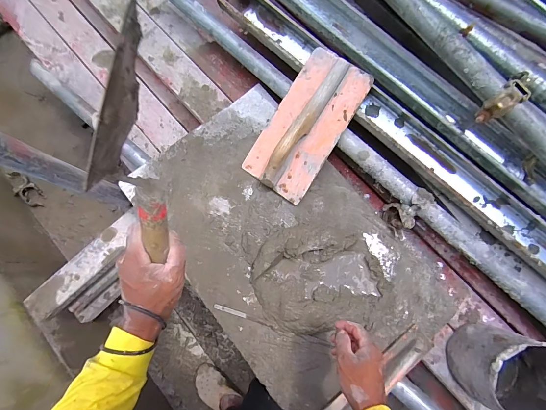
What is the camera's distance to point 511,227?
68.1cm

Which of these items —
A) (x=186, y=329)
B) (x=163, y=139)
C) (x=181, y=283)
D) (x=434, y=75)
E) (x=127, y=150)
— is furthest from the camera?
(x=186, y=329)

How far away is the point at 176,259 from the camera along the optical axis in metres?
0.394

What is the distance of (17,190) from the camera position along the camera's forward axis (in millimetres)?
1345

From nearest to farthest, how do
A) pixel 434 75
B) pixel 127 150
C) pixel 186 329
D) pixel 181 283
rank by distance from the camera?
pixel 181 283
pixel 434 75
pixel 127 150
pixel 186 329

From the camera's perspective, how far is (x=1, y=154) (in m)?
0.462

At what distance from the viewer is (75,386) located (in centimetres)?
35.3

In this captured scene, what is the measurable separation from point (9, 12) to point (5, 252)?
803mm

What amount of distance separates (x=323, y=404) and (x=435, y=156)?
23.73 inches

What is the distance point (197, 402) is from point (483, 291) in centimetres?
107.3

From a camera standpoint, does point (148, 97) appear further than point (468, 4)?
Yes

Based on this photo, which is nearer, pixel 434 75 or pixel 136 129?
pixel 434 75

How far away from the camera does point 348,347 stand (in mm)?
505

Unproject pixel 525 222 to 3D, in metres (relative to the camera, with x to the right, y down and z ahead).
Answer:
(0.557, 0.039, 0.675)

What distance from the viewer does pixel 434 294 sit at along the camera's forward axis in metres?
0.711

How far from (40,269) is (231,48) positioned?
101.5 cm

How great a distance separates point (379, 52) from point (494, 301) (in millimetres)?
663

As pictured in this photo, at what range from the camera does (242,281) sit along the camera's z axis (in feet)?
2.331

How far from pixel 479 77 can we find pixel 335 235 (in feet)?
1.357

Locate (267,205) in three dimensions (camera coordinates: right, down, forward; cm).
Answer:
(-1.4, 0.1, 75.7)

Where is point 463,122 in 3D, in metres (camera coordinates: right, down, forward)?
(0.438, -0.189, 0.705)

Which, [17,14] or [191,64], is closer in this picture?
[191,64]

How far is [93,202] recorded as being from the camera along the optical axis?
1.337 m
